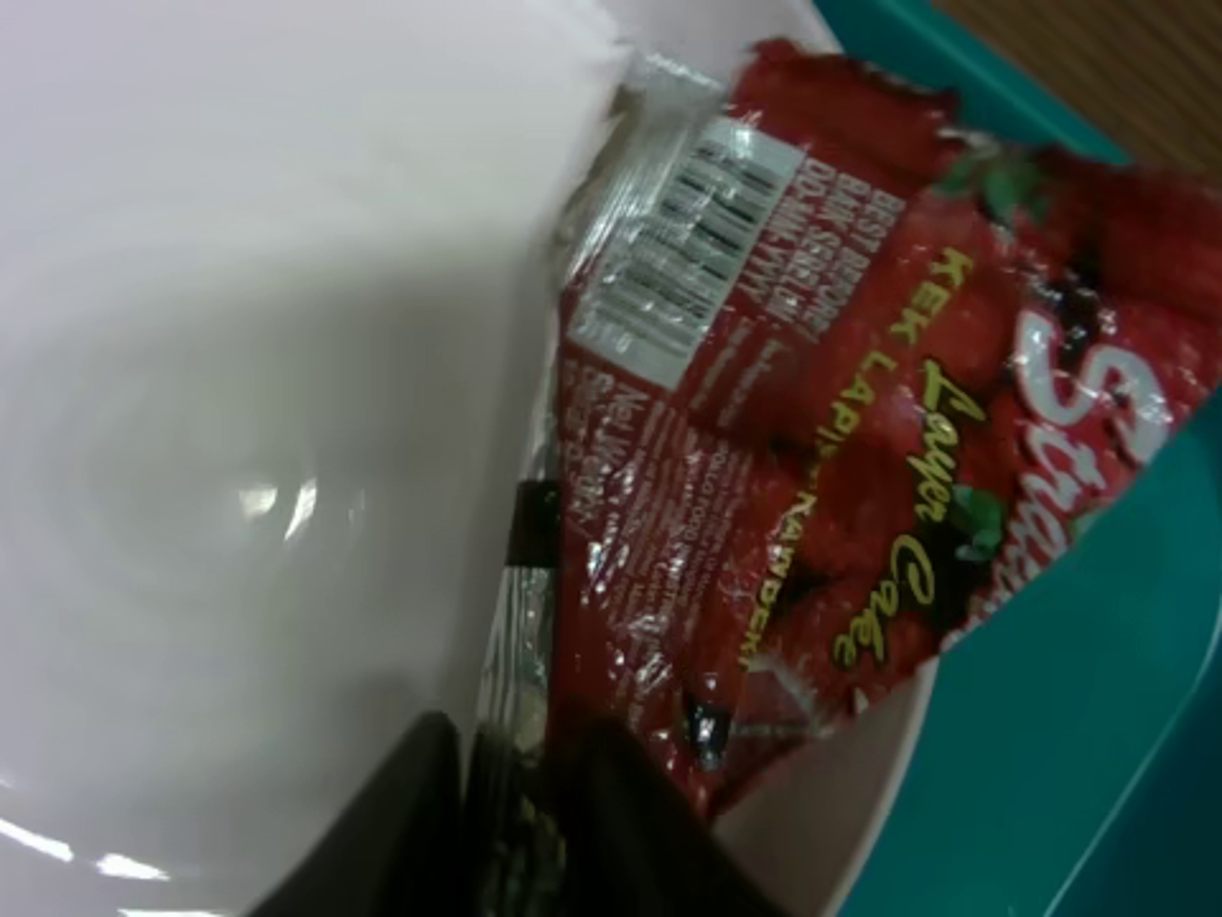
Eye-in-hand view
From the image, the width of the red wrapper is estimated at 7.6 centimetres.
